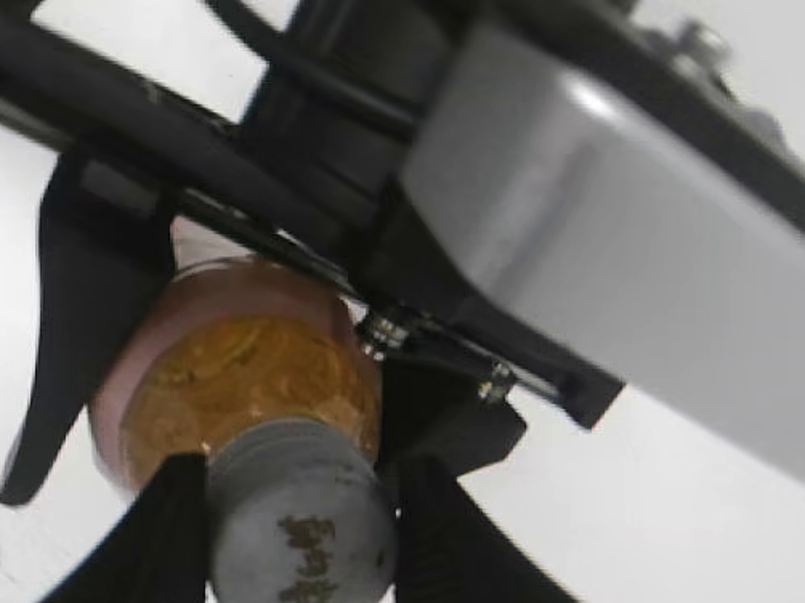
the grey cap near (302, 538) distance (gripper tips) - 1 cm
